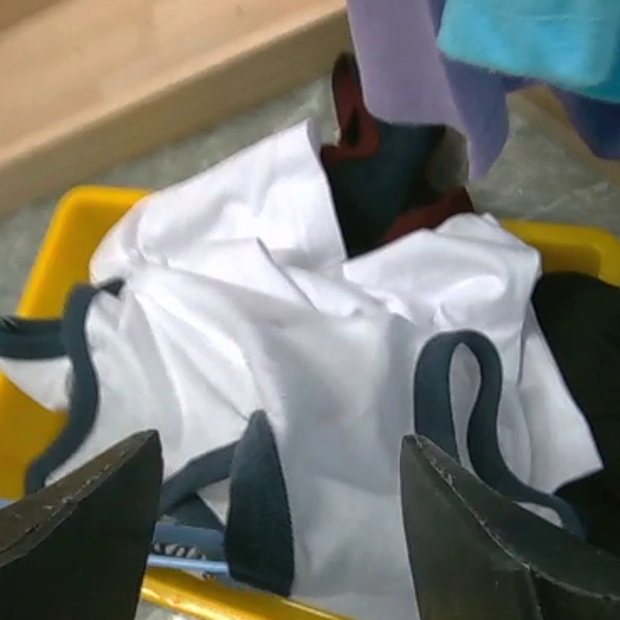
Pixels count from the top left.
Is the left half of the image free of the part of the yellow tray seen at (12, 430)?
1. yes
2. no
2
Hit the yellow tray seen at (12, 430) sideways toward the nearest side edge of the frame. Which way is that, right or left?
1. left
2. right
1
